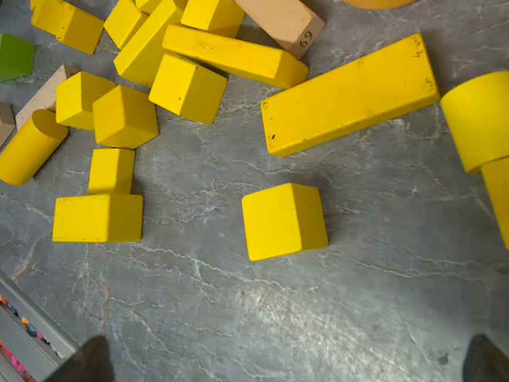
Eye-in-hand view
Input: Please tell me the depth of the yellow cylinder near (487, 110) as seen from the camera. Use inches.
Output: Around 6 inches.
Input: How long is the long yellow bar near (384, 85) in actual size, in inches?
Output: I make the long yellow bar near (384, 85) about 3 inches.
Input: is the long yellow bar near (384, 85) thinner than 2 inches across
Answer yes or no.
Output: Yes.
